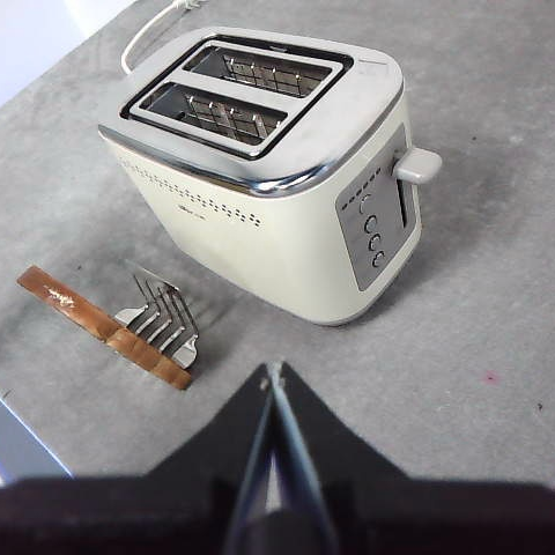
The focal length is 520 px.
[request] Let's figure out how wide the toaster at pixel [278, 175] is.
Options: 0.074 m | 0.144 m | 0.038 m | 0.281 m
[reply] 0.281 m
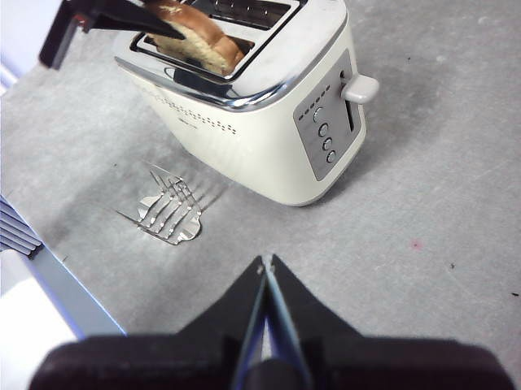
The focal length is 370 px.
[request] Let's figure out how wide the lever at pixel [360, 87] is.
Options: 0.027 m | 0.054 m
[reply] 0.027 m
